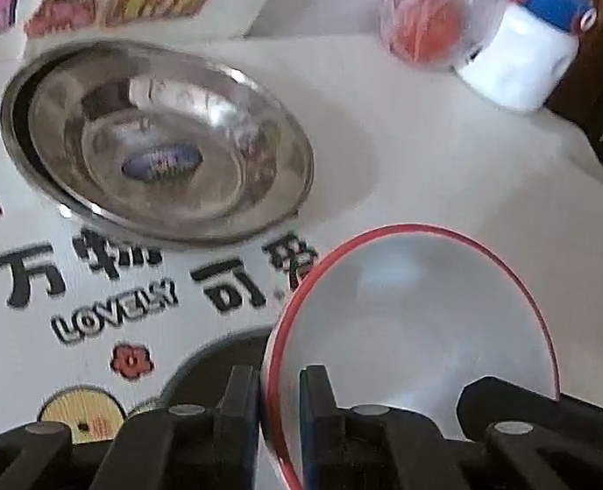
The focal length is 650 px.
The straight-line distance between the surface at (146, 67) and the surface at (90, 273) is 14.5 cm.
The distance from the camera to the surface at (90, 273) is 29.6 cm.
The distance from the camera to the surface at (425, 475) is 8.2 cm.
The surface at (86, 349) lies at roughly 26.9 cm from the camera.
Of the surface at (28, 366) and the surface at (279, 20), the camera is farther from the surface at (279, 20).
